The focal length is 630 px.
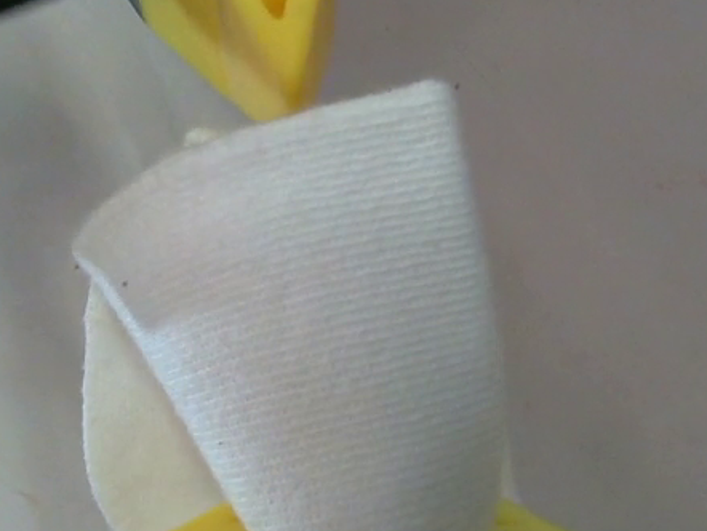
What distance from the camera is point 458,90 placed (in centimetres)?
22.8

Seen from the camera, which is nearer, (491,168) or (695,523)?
(695,523)

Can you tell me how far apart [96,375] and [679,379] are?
0.508ft

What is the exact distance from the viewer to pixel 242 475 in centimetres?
5.9

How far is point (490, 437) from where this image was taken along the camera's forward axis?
0.061m

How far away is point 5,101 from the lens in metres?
0.318

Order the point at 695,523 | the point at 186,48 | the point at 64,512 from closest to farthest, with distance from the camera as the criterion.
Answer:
1. the point at 186,48
2. the point at 695,523
3. the point at 64,512

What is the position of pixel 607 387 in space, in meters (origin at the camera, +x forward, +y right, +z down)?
(0.182, 0.075, 0.036)

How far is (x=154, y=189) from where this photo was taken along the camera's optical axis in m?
0.061

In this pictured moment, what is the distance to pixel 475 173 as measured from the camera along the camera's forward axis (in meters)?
0.216

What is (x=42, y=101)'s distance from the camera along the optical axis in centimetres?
30.8

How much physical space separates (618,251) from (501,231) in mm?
37

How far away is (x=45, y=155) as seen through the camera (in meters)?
0.296

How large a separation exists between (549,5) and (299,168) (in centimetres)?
19.9

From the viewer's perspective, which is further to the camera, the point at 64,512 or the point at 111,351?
the point at 64,512

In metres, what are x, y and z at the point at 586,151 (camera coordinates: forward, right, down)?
(0.204, 0.076, -0.037)

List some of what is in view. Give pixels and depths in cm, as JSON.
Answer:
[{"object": "fabric", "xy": [323, 395], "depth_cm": 5.8}]
